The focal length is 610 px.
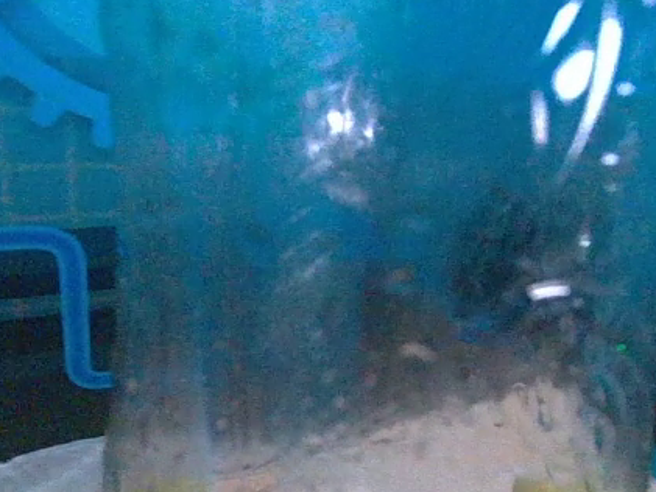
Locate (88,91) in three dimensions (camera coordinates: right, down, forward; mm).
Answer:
(-139, -89, 360)

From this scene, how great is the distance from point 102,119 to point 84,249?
93 mm

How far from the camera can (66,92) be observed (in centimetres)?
35.5

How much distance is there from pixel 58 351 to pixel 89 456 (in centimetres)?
24.5

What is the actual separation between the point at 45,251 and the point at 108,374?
0.409 ft

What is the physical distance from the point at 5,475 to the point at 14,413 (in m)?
0.29

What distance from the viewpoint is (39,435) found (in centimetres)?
47.9

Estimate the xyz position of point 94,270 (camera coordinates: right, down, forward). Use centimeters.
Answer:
(-16.2, 1.7, 42.3)

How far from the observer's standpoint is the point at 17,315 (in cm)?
41.6

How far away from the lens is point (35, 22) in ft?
1.08

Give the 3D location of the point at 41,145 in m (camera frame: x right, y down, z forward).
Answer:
(-0.169, -0.059, 0.364)

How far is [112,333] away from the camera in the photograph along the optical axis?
0.46m

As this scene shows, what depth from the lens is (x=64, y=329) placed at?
437mm

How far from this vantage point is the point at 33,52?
1.106ft

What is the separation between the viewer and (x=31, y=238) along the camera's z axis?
1.285 feet

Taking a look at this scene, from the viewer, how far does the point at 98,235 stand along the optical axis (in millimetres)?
411
